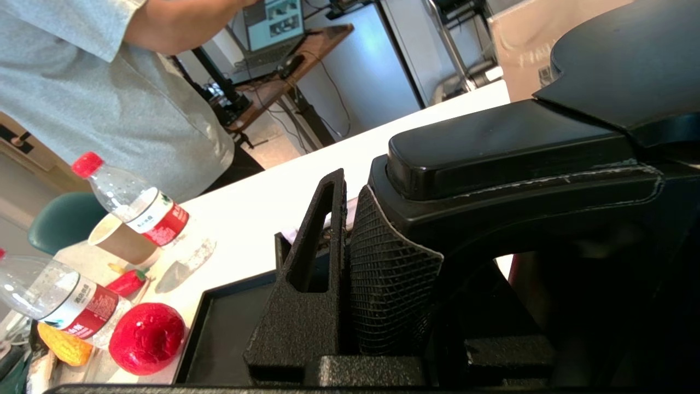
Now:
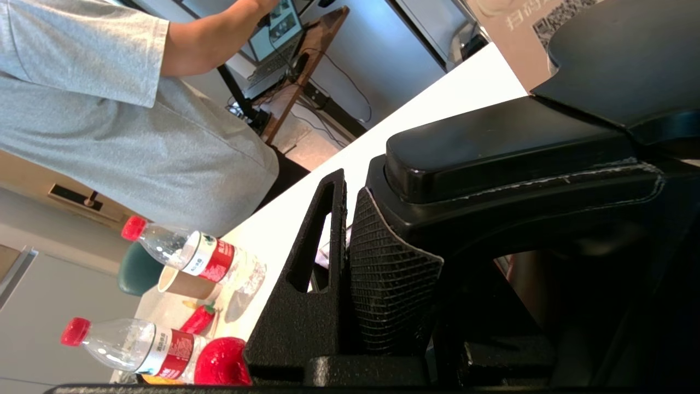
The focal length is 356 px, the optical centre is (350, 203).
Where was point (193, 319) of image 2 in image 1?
[119, 282]
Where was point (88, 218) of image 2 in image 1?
[13, 159]
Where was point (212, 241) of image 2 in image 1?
[168, 201]
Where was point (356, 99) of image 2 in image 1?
[335, 116]
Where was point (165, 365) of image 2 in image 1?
[78, 321]
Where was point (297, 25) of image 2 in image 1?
[299, 28]
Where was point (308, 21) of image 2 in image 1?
[311, 28]
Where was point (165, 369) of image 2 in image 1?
[77, 324]
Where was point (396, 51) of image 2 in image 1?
[383, 82]
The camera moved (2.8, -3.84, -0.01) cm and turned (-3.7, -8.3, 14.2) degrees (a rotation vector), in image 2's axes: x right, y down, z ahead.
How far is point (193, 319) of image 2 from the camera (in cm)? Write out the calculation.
Same point in image 1: (119, 282)
Lens distortion: small
With the camera's turn undone = (119, 282) rotated by (3.7, 8.3, -14.2) degrees = (210, 297)
Shift in y = 297 − 319 = -22 px
Pixels from centre = 297 − 203 = 94 px
Depth = (focal length × move down − pixels from centre × move ahead) ÷ shift = (356 × (-3.84) − 94 × (-0.01)) ÷ (-22) = (-1367.04 − (-0.94)) ÷ (-22) = -1366.1 ÷ (-22) = 62.1 cm
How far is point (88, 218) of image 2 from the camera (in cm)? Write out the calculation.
Same point in image 1: (13, 159)
Lens distortion: small
With the camera's turn undone = (13, 159) rotated by (3.7, 8.3, -14.2) degrees = (96, 211)
Shift in x = 96 − 88 = 8 px, too small to triangulate
Depth by eye ≈ 211.8 cm
